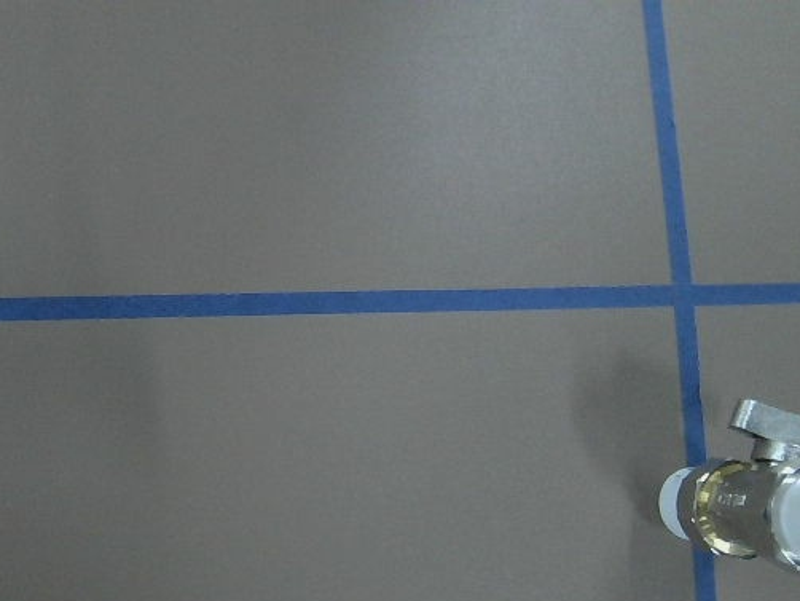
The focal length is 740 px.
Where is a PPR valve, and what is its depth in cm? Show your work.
Position in the image: (740, 509)
Endpoints: (733, 555), (766, 403)
Span in pixels = sqrt((766 - 733)**2 + (555 - 403)**2) = 156 px
Actual span ~ 6.4 cm
Depth = focal length * actual span / span in pixels = 740 * 6.4 / 156 = 30.4 cm
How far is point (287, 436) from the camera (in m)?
0.326
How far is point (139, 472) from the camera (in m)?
0.319
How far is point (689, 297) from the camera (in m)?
0.349
